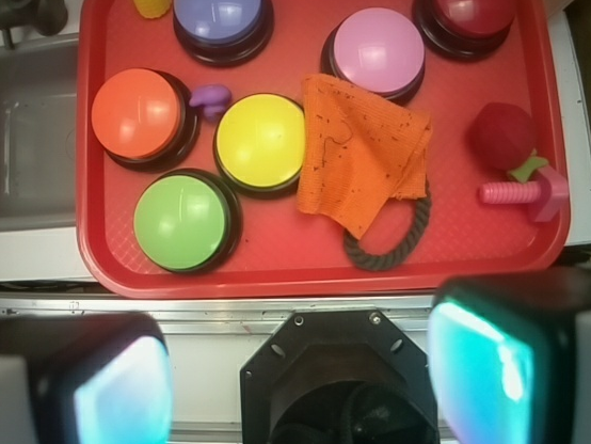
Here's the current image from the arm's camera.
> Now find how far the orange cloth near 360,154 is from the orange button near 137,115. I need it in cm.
Close to 17 centimeters.
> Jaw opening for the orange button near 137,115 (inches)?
Best guess: 3 inches.
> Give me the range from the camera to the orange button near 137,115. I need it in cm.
Estimated at 26 centimeters.
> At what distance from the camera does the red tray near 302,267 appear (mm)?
It's 290 millimeters away.
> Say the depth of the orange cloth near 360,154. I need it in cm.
About 27 centimeters from the camera.
